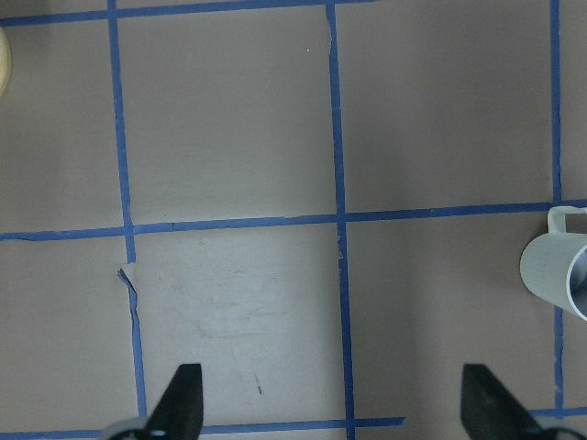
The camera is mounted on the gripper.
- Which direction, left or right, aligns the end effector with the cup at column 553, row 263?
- right
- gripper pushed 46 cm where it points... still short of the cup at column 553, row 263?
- no
